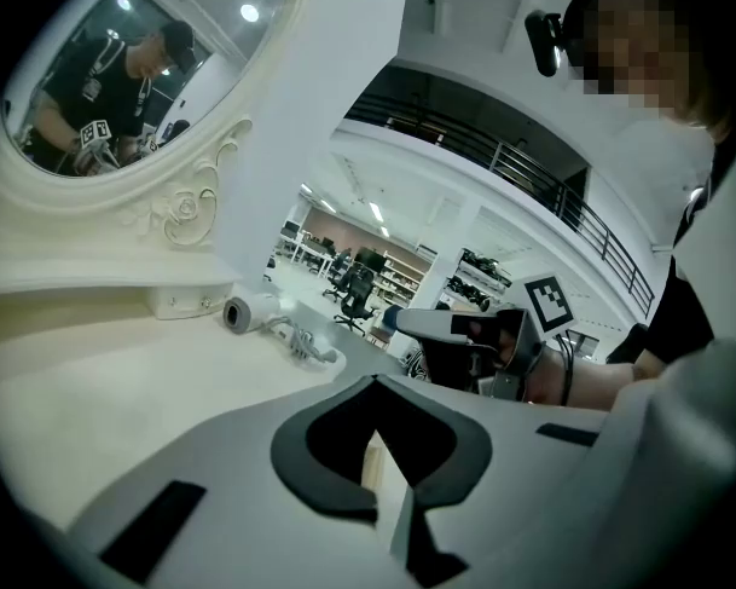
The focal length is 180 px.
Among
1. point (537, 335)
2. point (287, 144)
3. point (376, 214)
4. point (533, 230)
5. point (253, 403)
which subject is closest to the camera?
point (537, 335)

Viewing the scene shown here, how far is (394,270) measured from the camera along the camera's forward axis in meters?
4.568

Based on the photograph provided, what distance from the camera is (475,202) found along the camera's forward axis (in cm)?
205.8

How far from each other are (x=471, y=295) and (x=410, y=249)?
2.398 metres

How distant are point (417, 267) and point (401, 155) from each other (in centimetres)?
280.4

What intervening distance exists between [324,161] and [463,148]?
255.9 cm

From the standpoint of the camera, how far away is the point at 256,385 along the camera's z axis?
256 mm

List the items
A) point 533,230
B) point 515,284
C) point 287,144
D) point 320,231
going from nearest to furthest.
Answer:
point 515,284 < point 287,144 < point 533,230 < point 320,231

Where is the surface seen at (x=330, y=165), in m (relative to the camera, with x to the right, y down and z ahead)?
(-0.756, -2.591, 3.162)

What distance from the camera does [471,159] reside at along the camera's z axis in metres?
2.178

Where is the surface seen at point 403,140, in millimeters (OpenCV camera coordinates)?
(486, -2129, 2055)

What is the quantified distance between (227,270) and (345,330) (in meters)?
2.575

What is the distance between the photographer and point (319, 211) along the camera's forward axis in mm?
4759

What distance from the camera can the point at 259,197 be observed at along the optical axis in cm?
45.1

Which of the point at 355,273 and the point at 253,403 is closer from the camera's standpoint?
the point at 253,403

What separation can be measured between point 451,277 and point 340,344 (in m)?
1.690

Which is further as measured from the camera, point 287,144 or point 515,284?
point 287,144

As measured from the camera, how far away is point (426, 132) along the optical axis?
7.298ft

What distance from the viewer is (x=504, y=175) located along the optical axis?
2.114 m

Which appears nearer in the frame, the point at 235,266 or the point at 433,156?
the point at 235,266

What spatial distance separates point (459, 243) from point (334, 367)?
235.9 cm

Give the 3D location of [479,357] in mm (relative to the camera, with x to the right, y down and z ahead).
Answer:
(105, 61, 155)

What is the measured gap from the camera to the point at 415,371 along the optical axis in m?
2.035
